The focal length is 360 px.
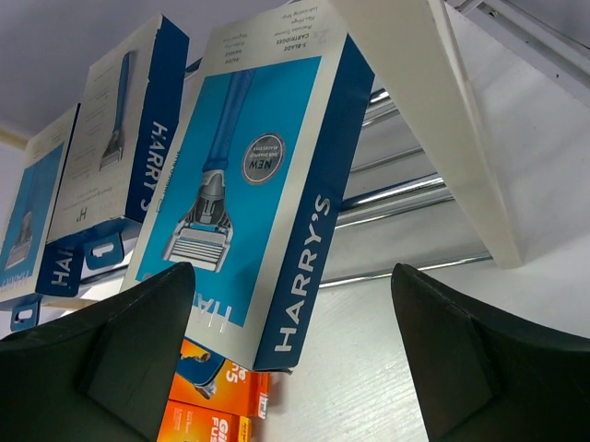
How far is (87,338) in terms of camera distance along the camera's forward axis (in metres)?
0.075

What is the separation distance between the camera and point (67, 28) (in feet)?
1.178

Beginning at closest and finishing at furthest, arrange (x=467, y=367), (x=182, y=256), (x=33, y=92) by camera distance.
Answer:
(x=467, y=367) → (x=182, y=256) → (x=33, y=92)

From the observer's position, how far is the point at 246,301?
16.1cm

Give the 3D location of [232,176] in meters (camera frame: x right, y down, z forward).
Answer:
(-0.032, -0.023, 0.190)

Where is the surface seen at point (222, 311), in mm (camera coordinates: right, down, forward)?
(-32, 42, 166)

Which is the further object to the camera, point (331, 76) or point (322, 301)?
point (322, 301)

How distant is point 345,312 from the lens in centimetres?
37.4

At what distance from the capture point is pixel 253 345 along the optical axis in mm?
152

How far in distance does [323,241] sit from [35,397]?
0.132m

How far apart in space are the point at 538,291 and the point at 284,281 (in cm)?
23.8

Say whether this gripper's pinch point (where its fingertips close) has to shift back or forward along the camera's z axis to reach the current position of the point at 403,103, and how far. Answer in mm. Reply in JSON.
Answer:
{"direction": "back", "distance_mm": 42}

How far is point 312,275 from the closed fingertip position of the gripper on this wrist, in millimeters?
29

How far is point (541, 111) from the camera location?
1.063ft

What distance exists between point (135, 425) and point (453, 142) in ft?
0.436

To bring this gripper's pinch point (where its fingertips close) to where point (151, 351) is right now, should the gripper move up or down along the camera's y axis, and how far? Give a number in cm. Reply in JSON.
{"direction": "down", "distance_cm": 2.0}

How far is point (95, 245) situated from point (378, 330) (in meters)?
0.262

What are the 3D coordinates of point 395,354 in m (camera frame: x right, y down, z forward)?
(0.095, 0.124, 0.333)

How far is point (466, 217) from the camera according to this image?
33.4 cm

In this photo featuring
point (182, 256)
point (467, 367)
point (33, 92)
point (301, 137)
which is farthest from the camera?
point (33, 92)

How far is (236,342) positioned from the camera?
0.516ft

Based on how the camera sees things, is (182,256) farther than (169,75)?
No

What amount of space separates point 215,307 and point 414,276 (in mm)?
93

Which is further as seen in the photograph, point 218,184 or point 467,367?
point 218,184

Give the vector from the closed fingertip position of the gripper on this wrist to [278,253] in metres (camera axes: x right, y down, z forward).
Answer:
(-0.003, -0.004, 0.011)

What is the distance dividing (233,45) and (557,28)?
1.129ft

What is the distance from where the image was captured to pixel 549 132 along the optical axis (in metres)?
0.315
